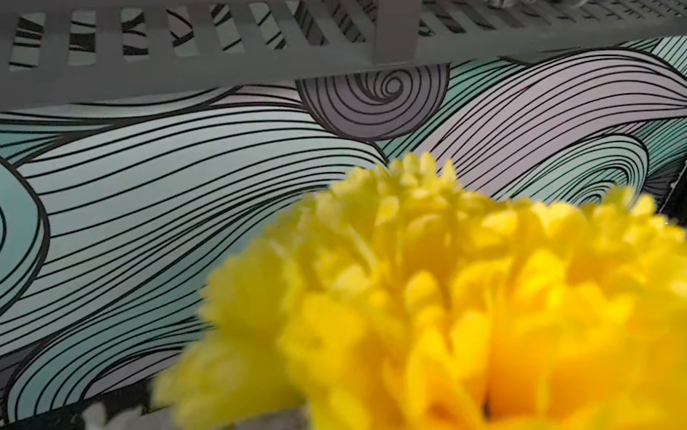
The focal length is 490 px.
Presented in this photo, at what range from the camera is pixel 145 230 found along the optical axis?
1.280 ft

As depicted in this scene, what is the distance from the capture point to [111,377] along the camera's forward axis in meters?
0.467

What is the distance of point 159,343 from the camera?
1.523ft

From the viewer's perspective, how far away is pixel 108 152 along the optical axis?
0.343 meters

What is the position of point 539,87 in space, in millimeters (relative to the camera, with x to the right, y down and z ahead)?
(181, -110, 421)

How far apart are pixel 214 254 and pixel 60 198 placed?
0.115 m

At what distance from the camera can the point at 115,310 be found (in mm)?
428

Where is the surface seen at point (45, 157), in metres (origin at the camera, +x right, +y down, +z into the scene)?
(-0.178, -0.035, 0.333)

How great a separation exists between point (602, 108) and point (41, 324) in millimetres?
520

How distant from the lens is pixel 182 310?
17.76 inches

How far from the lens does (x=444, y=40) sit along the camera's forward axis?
0.170m

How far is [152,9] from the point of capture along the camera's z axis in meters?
0.133

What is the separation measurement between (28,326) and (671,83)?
62.0 cm

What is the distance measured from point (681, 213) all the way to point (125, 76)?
27.49 inches

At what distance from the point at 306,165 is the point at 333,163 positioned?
2.2 centimetres

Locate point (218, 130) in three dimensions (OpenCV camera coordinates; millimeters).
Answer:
(-83, -56, 357)

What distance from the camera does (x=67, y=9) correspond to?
127mm
